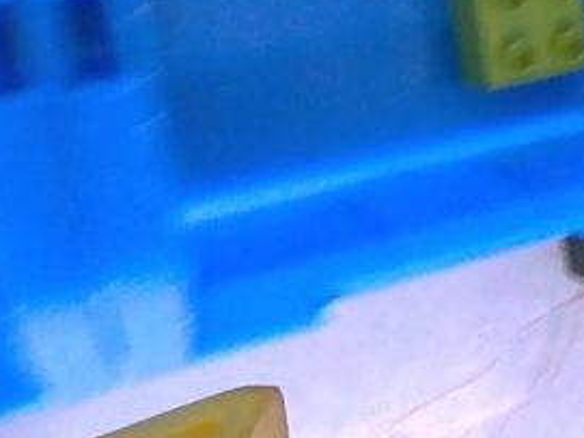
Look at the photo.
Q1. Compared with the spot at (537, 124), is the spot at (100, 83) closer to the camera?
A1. Yep.

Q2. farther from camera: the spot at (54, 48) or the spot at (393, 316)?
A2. spot at (393, 316)

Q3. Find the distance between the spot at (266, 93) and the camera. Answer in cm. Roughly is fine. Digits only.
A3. 22

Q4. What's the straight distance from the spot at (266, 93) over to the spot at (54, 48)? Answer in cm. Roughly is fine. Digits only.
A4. 12

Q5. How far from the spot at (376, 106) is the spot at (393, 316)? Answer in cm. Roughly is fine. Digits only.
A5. 6

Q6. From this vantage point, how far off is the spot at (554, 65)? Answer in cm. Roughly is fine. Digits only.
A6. 22

